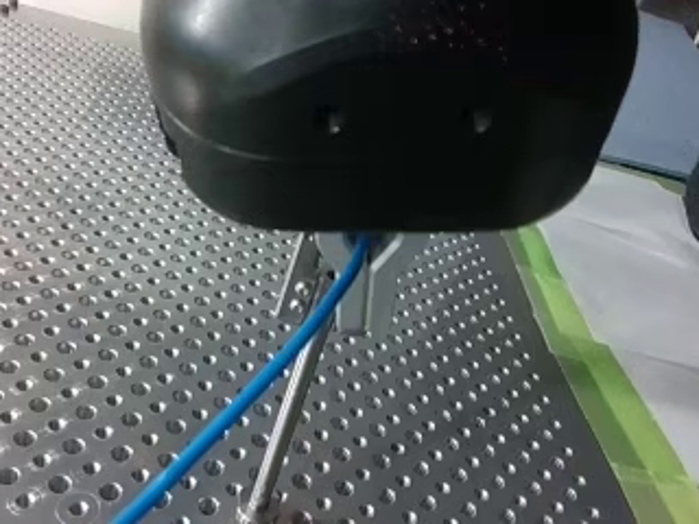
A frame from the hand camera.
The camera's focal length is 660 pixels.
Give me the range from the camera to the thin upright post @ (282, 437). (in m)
0.249
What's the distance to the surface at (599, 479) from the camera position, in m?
0.358
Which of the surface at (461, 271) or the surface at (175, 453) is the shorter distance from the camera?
surface at (175, 453)
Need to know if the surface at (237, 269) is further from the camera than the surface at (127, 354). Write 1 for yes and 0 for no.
1
